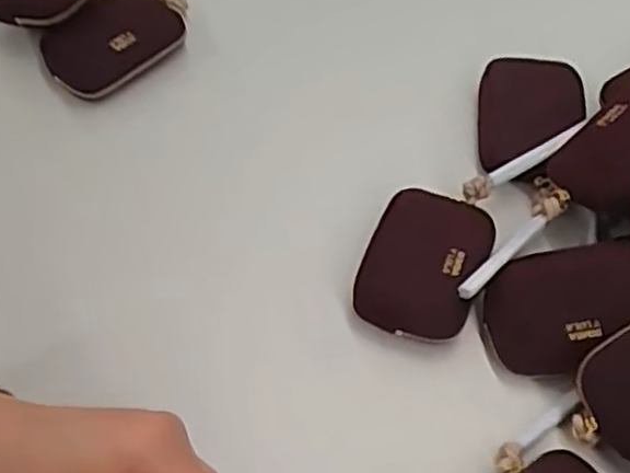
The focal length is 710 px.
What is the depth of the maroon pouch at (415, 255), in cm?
51.3
